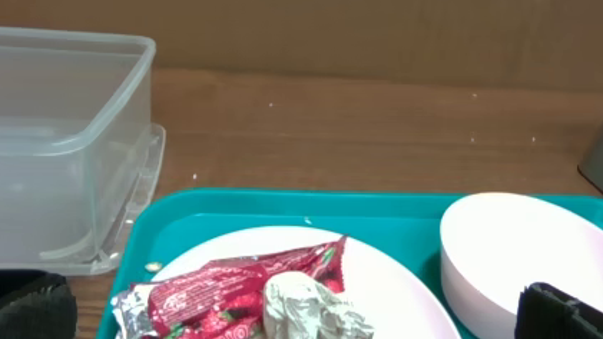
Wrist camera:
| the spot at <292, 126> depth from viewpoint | 19.4 in |
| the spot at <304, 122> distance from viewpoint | 19.9 in |
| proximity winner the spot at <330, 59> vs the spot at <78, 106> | the spot at <78, 106> |
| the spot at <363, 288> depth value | 12.1 in |
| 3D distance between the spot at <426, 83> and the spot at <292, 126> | 8.9 in |
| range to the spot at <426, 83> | 24.3 in |
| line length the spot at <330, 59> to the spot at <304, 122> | 5.5 in |
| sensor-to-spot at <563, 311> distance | 3.3 in |
